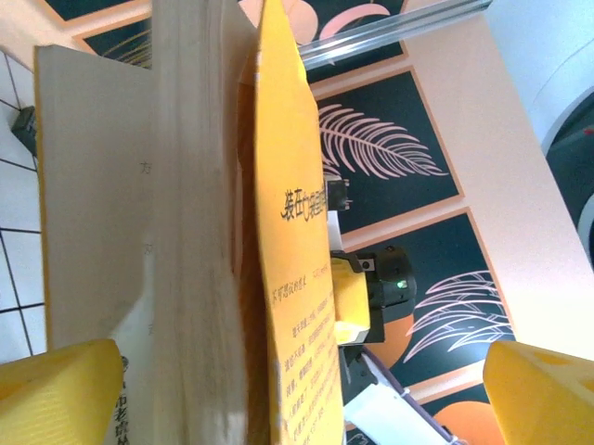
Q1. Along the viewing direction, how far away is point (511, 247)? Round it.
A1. 79 cm

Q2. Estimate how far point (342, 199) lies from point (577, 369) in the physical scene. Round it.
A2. 22 cm

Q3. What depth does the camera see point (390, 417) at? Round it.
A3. 38 cm

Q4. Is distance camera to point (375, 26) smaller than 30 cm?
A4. No

